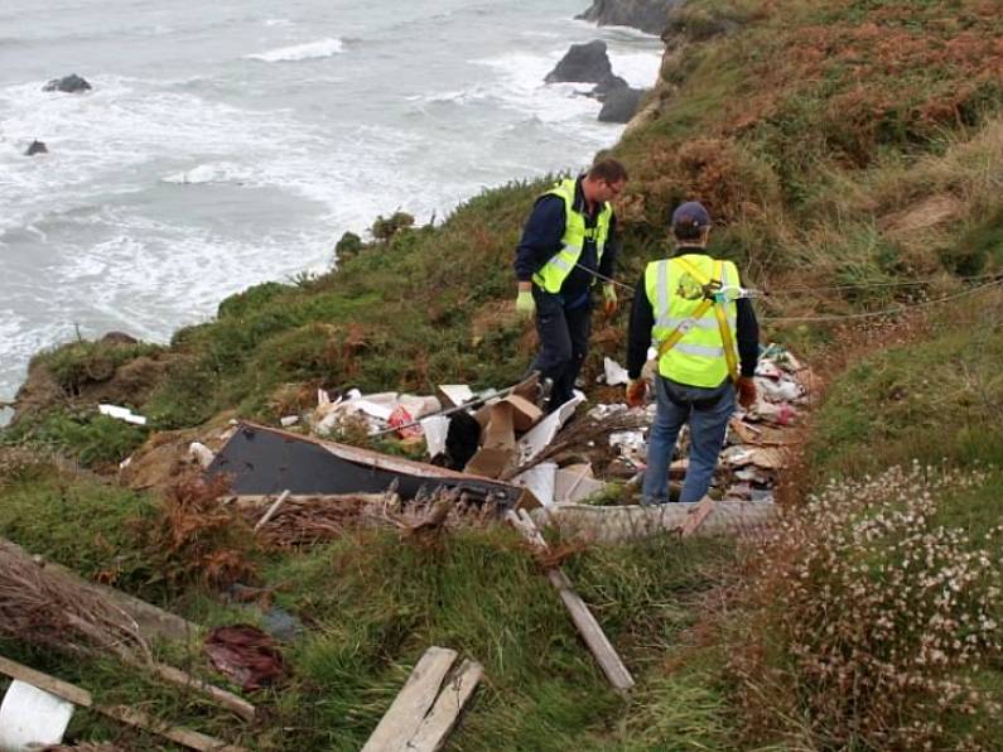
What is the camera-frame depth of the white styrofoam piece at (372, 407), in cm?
825.0
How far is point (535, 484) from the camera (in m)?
6.453
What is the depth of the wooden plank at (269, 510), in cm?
570.3
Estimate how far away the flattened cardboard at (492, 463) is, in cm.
657.0
